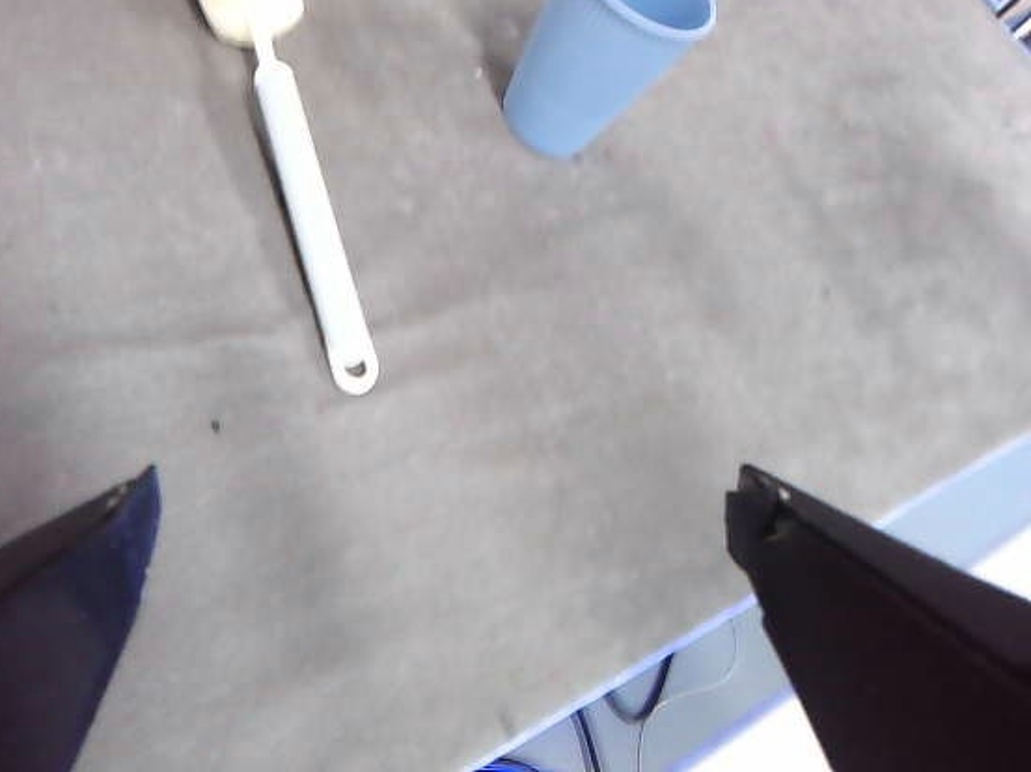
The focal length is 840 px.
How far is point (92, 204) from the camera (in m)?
0.36
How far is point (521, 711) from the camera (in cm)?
32.9
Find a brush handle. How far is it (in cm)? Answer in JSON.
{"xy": [308, 202], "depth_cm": 38.1}
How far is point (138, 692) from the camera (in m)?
0.28
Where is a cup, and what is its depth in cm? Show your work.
Position in the image: (597, 6)
Edge pixels: (539, 15), (664, 70)
Apparent size = √((664 − 539)² + (70 − 15)²) = 137 px
Real size ≈ 7.1 cm
Distance from the camera = focal length × real size / apparent size = 840 × 7.1 / 137 = 43.5 cm
